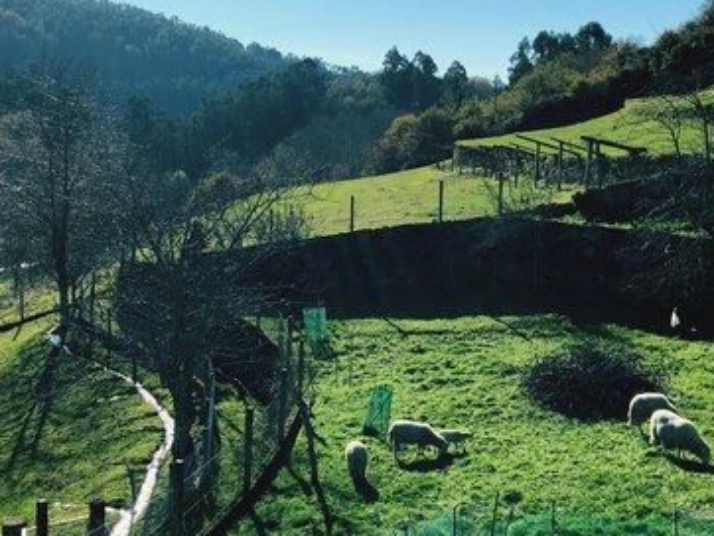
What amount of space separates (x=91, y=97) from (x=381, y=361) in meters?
20.6

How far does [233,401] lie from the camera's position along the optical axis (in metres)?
30.8

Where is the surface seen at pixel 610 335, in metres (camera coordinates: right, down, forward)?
(9.96, 2.67, 33.94)

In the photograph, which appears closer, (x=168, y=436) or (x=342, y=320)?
(x=168, y=436)

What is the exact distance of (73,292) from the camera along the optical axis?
4386cm

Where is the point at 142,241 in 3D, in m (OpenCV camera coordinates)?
(-7.17, -0.89, 27.92)

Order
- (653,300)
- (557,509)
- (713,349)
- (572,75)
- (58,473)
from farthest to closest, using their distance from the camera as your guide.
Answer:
(572,75) → (653,300) → (713,349) → (58,473) → (557,509)

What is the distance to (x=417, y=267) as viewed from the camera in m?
44.8

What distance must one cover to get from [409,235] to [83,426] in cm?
2165

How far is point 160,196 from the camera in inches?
1204

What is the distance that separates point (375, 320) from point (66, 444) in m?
15.8

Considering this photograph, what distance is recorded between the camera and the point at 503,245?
43105 millimetres

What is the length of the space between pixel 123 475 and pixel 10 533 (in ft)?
42.1

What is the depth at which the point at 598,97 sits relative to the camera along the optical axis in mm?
70431

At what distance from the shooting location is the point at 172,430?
28030 mm

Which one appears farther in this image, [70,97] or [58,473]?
[70,97]

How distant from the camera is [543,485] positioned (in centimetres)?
1965

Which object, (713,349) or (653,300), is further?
(653,300)

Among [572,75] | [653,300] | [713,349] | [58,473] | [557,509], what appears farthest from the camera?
[572,75]

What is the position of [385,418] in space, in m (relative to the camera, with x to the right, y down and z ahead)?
(0.81, 4.38, 24.75)

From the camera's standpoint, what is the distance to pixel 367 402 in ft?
90.8

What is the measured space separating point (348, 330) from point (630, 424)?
15723 millimetres

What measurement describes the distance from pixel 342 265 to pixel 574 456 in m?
24.8
